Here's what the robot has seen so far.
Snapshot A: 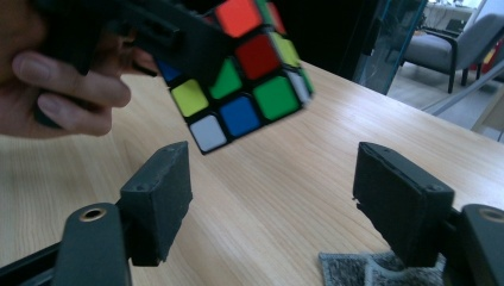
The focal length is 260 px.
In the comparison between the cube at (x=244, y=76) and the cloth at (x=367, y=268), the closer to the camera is the cube.
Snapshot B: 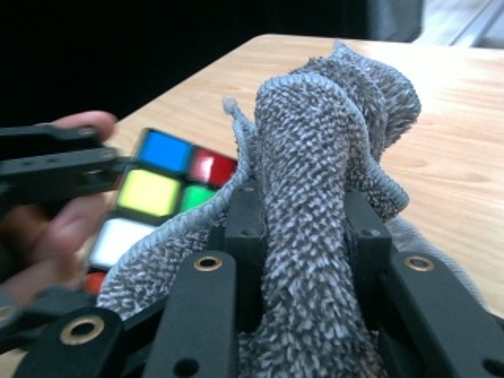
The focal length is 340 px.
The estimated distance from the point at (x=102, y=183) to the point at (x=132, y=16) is 1.1 metres.
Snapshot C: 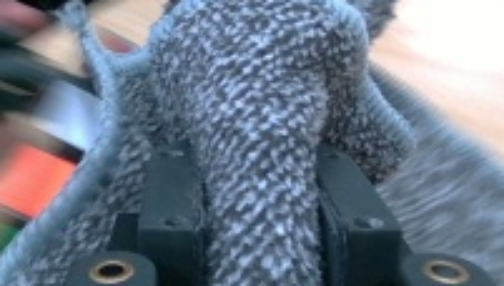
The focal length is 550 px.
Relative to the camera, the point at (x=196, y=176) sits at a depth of 0.1 metres.
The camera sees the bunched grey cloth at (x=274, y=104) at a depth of 0.1 metres.
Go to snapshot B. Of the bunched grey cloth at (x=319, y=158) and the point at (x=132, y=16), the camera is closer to the bunched grey cloth at (x=319, y=158).
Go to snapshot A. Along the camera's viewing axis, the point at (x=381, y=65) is 1.8 metres out.
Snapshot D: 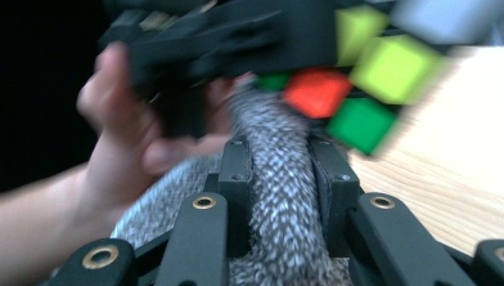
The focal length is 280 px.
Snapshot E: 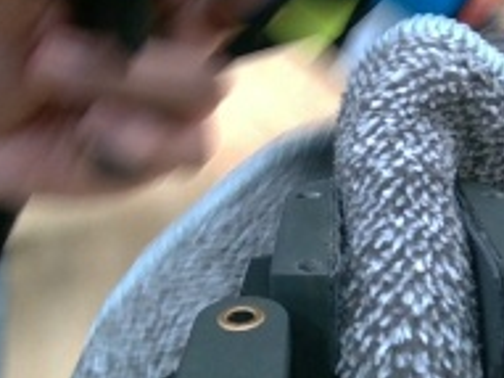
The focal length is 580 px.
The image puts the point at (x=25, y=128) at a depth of 0.2 metres.
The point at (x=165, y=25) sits 0.2 metres from the camera.
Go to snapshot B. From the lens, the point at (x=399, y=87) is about 0.1 metres away.
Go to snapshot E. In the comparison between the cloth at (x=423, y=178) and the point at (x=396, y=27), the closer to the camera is the cloth at (x=423, y=178).
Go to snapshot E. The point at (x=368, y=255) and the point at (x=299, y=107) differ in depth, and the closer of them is the point at (x=368, y=255).
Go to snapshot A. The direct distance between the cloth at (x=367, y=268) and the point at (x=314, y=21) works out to 1.4 metres.
